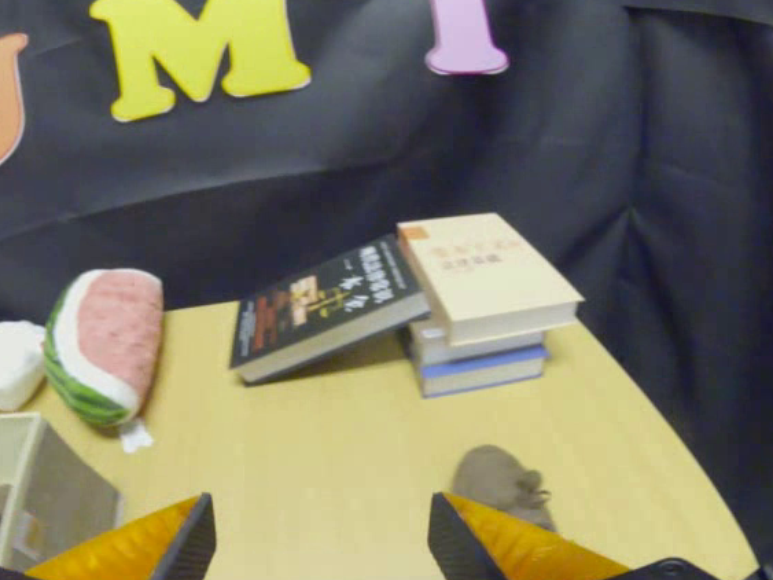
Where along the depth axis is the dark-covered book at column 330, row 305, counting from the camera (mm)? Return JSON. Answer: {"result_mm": 564}
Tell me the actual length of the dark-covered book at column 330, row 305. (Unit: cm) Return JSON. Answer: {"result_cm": 26.0}
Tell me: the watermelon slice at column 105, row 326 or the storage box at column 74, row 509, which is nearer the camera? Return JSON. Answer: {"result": "storage box"}
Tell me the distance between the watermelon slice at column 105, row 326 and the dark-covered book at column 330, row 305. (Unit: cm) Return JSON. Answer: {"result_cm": 29.8}
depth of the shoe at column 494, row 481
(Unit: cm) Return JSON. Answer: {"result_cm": 34.1}
